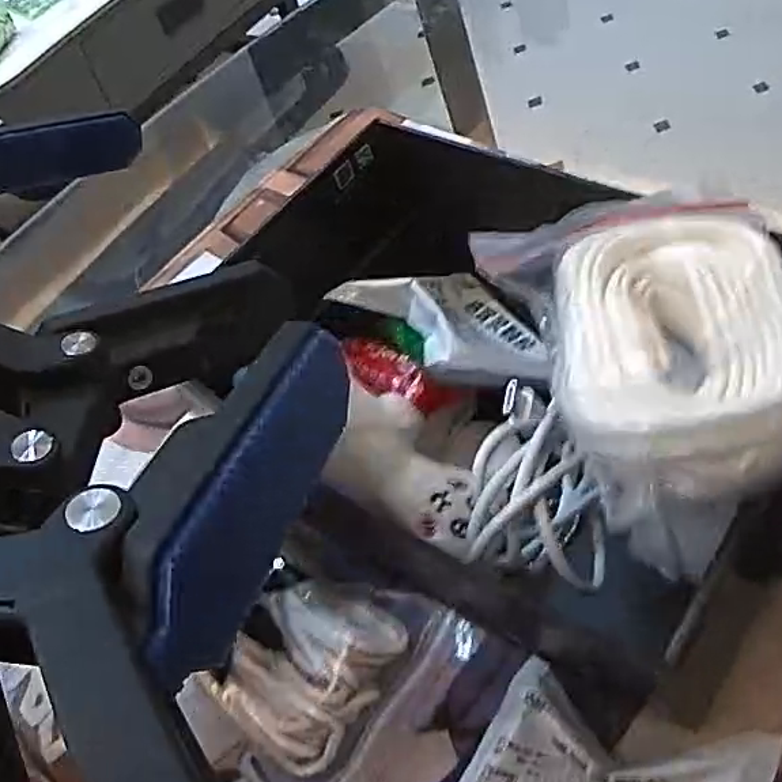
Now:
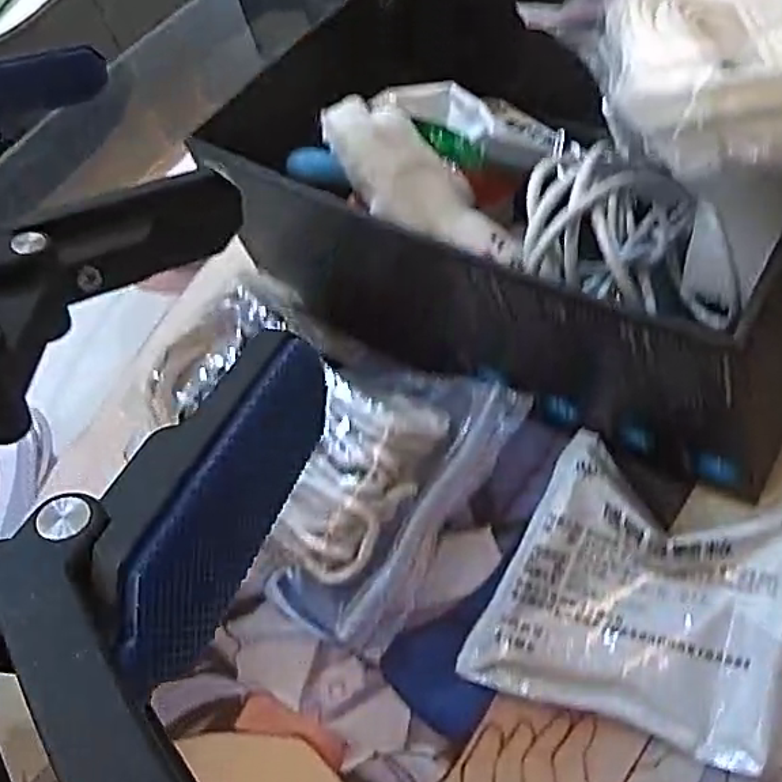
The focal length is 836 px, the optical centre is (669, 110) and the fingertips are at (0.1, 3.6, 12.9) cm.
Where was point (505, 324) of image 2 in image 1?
[454, 575]
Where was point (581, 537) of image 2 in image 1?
[530, 759]
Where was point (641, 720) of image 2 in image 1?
out of view
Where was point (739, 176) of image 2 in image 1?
[677, 504]
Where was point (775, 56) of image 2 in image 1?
[723, 371]
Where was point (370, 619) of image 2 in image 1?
out of view
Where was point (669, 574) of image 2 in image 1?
out of view
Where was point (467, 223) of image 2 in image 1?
[412, 477]
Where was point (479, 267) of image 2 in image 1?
[421, 543]
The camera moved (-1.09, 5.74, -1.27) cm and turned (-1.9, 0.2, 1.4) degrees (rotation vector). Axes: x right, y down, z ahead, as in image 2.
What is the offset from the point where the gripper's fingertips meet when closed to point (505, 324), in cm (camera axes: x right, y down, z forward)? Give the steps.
Match in image 1: (454, 575)
Lens distortion: too large to triangulate
Depth by eye: about 18.3 cm
Right of the camera: about -3.7 cm
Down from the camera: about 4.9 cm
Offset = (right, down, depth) - fingertips = (-3.7, 4.9, 18.3) - (0.1, 3.6, 12.9) = (-3.8, 1.3, 5.4) cm
Between the fingers? no
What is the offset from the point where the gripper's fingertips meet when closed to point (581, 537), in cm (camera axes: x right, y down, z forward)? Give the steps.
Match in image 1: (530, 759)
Lens distortion: too large to triangulate
Depth by eye: about 17.9 cm
Right of the camera: about -2.1 cm
Down from the camera: about 10.1 cm
Offset = (right, down, depth) - fingertips = (-2.1, 10.1, 17.9) - (0.1, 3.6, 12.9) = (-2.2, 6.5, 5.0) cm
Between the fingers? no
